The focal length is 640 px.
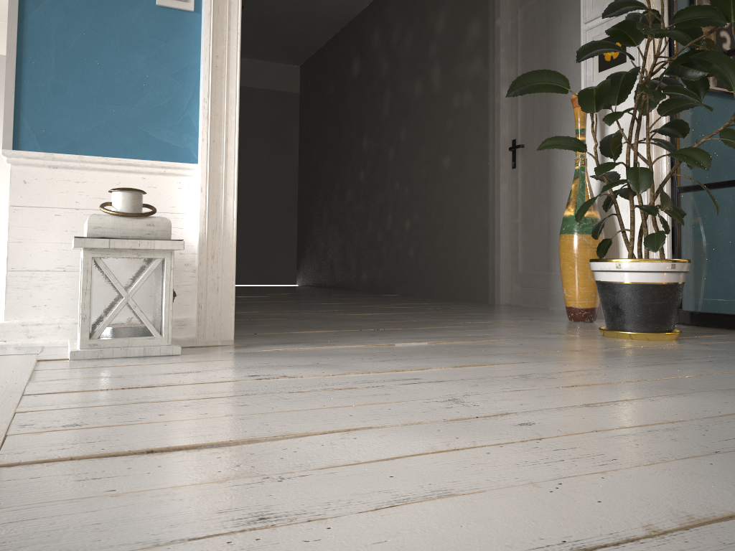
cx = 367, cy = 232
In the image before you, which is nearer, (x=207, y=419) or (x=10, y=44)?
(x=207, y=419)

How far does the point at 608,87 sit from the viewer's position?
234 centimetres

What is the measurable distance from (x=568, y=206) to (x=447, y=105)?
2.27 m

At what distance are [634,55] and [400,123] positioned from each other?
9.79 feet

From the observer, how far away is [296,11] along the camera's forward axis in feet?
22.5

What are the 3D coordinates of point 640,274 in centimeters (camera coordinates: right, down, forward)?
(98, 15, 228)

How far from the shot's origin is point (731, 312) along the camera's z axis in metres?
2.76

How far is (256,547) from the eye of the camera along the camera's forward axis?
57 centimetres

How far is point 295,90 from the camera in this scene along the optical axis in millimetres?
8686

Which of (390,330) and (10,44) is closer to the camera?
(10,44)

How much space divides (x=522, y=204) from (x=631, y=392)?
320 centimetres

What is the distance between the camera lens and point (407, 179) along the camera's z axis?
574 centimetres

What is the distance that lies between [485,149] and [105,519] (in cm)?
426

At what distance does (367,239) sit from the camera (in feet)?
21.3

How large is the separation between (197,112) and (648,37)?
1.76 meters

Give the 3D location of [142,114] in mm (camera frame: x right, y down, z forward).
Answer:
(-746, -390, 2104)

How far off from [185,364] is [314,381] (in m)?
0.41

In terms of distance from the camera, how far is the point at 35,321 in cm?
194

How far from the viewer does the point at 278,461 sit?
0.84m

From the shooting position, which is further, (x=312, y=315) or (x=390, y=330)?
(x=312, y=315)

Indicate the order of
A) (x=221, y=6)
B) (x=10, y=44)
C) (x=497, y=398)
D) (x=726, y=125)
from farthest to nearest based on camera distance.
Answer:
(x=726, y=125) > (x=221, y=6) > (x=10, y=44) > (x=497, y=398)

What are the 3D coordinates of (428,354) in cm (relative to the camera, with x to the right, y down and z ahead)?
(18, 36, 187)

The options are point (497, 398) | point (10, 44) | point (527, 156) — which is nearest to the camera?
point (497, 398)
